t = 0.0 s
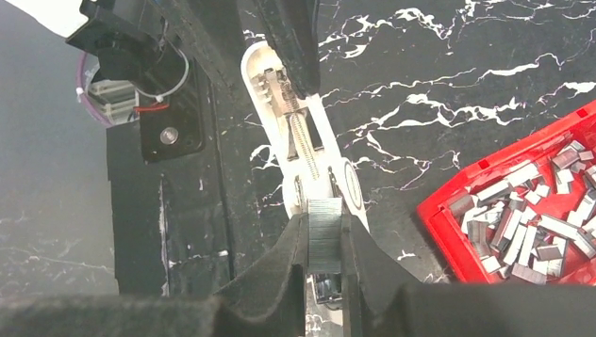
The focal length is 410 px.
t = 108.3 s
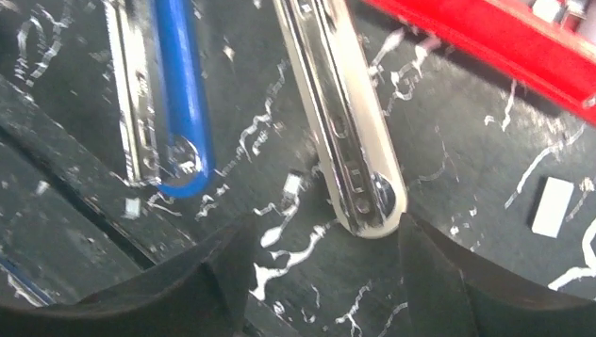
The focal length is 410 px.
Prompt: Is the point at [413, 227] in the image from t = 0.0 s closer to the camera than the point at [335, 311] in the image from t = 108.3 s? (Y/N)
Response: N.

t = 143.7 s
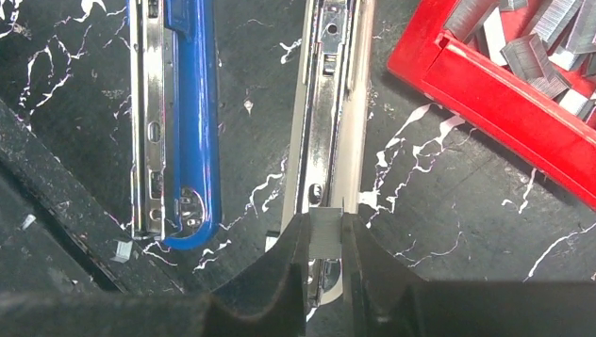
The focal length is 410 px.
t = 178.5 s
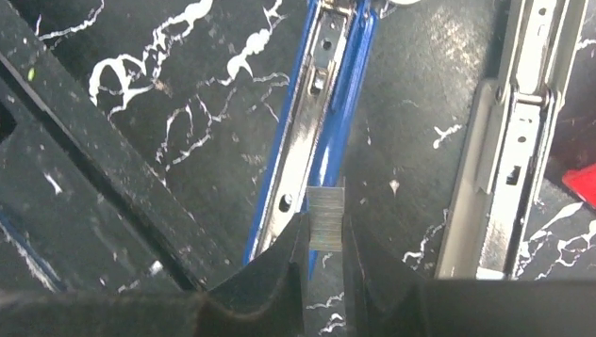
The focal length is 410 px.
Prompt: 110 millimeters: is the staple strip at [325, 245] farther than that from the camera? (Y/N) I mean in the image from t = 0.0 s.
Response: Y.

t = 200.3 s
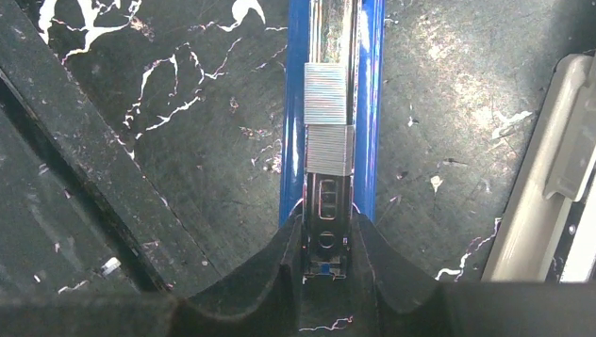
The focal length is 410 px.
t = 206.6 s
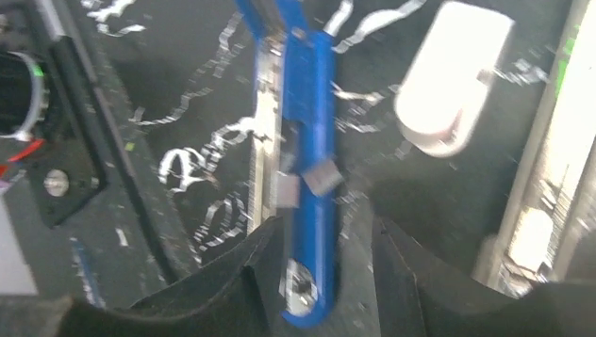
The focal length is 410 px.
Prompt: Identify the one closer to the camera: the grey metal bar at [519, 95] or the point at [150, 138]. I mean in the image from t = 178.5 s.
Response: The grey metal bar at [519, 95].

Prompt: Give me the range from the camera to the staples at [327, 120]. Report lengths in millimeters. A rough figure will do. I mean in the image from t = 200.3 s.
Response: Around 127 millimeters.

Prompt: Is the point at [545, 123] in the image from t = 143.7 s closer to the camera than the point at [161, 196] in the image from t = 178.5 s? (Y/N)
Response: Y.

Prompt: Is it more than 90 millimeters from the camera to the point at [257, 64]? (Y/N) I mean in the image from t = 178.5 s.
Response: Y.

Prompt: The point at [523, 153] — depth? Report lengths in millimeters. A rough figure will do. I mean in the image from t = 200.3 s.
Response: Around 146 millimeters.

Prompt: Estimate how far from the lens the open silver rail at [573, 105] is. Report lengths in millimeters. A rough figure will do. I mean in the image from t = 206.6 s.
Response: Around 146 millimeters.

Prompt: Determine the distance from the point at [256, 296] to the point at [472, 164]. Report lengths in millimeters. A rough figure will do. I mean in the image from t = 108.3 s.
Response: Around 139 millimeters.

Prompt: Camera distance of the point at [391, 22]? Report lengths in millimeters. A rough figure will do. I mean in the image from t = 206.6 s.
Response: Around 201 millimeters.

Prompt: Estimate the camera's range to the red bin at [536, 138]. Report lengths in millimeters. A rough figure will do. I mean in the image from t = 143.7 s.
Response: Around 148 millimeters.

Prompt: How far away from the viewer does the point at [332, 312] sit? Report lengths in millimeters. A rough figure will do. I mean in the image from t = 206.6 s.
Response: Around 219 millimeters.

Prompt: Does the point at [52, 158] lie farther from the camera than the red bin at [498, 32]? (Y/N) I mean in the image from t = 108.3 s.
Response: Y.

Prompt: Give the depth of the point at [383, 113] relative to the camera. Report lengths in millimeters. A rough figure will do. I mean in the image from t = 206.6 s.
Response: Around 204 millimeters.

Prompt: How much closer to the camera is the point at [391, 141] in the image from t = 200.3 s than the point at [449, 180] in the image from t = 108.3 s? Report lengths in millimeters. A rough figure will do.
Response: 44 millimeters.

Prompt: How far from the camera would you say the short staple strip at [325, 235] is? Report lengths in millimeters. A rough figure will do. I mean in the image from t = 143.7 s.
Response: Around 143 millimeters.

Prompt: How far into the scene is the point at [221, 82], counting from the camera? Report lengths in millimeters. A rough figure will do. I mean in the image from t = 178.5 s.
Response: Around 210 millimeters.

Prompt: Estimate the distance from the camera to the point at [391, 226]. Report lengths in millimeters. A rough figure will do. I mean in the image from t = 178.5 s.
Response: Around 204 millimeters.

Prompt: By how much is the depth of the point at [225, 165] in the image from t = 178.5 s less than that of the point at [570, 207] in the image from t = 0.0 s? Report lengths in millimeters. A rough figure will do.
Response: 133 millimeters.

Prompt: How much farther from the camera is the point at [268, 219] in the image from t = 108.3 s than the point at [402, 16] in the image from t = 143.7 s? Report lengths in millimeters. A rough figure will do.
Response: 40 millimeters.

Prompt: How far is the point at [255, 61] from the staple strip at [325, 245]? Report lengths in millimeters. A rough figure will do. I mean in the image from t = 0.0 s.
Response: Around 72 millimeters.

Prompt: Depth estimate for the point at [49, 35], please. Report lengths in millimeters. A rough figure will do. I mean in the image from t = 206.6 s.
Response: Around 330 millimeters.

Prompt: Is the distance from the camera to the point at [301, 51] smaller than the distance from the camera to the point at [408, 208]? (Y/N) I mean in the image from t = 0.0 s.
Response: Y.

